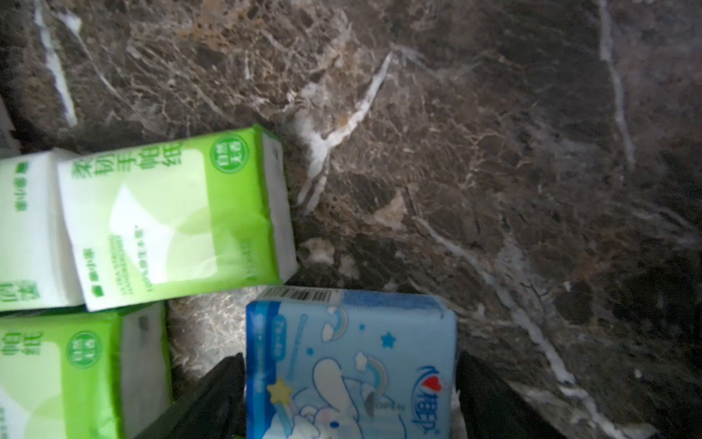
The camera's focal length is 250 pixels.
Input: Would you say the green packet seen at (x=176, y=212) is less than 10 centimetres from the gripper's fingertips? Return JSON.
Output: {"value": true}
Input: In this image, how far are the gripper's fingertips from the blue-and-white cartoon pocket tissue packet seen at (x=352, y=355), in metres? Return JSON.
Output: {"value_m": 0.019}
